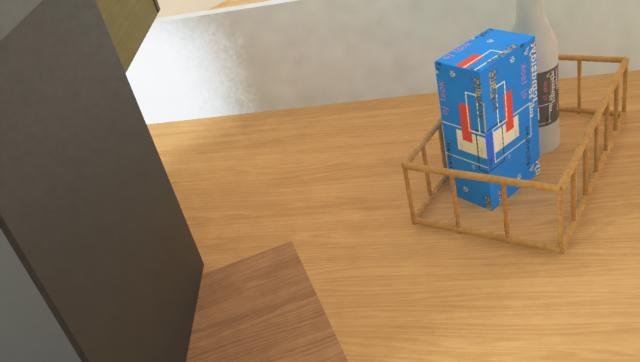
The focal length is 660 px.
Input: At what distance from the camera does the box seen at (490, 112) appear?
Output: approx. 0.707m
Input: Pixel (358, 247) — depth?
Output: approx. 0.769m
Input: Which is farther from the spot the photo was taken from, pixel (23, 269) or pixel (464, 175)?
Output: pixel (464, 175)
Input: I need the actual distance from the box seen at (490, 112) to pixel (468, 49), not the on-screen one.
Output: approx. 0.076m
